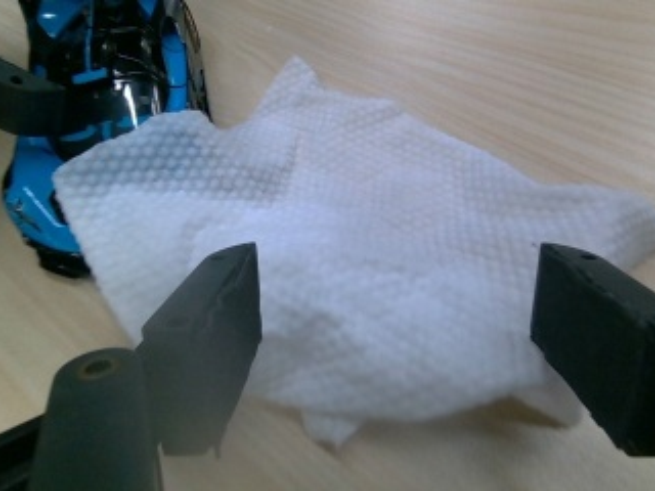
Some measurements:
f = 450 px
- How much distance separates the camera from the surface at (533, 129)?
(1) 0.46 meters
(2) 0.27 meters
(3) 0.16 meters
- 3
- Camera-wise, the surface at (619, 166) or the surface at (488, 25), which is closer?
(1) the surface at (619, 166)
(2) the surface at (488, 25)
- 1
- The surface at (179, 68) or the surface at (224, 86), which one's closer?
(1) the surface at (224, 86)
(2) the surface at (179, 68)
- 2
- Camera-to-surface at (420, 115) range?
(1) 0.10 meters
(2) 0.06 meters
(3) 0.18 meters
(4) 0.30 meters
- 3
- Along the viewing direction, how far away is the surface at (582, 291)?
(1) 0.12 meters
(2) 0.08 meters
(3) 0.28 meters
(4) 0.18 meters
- 2
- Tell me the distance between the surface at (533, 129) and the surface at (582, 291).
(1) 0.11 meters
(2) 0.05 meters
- 1
